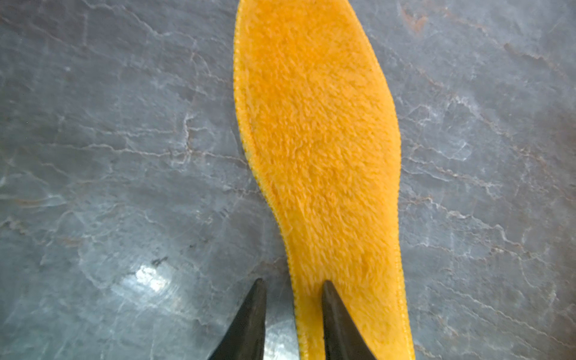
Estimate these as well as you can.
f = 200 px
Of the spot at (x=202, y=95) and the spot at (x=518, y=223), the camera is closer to the spot at (x=202, y=95).
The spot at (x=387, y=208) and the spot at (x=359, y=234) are 0.8 inches apart.
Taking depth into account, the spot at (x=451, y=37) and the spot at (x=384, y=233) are 4.4 inches apart.
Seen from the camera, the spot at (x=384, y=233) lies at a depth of 3.8 inches.
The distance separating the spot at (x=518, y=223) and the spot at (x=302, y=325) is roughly 5.6 inches.
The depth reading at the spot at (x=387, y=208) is 3.9 inches.
